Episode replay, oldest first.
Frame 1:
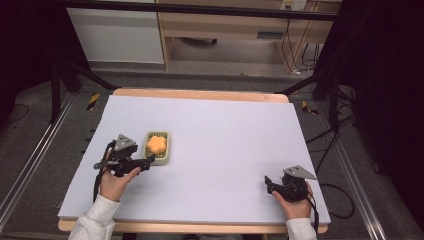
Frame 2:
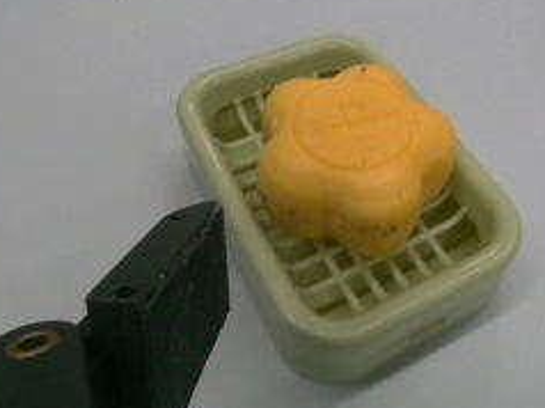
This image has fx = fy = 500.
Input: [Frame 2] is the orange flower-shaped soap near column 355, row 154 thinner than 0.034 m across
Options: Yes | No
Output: No
